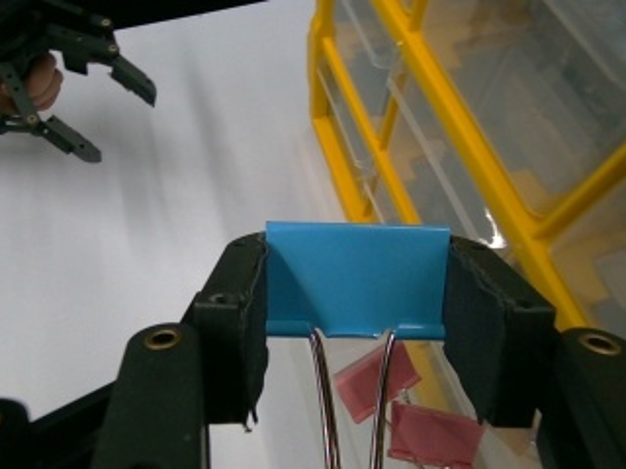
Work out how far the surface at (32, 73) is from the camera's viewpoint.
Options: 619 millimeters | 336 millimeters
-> 336 millimeters
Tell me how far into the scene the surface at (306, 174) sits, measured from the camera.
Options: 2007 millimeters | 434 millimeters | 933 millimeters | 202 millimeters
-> 434 millimeters
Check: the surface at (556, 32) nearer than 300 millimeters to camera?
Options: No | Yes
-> Yes
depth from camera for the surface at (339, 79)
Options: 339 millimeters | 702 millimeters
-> 339 millimeters
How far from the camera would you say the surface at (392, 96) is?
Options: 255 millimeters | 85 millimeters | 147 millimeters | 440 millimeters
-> 255 millimeters
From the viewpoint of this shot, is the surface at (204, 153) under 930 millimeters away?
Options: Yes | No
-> Yes
